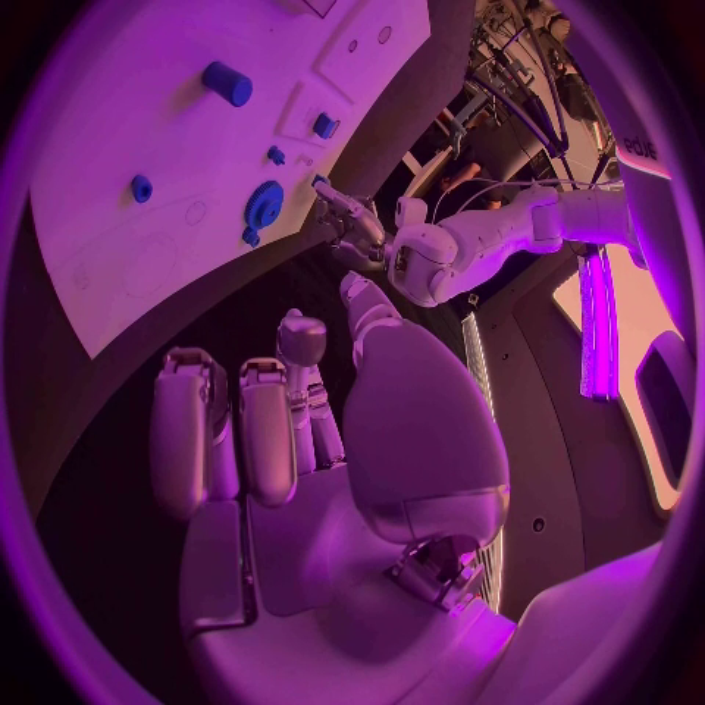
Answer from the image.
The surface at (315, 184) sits 27 centimetres from the camera.
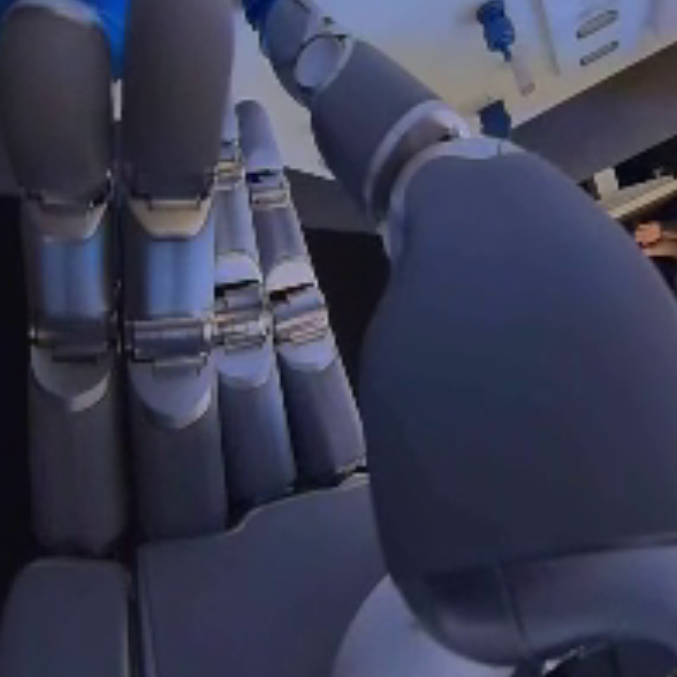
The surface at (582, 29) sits 18 centimetres from the camera.
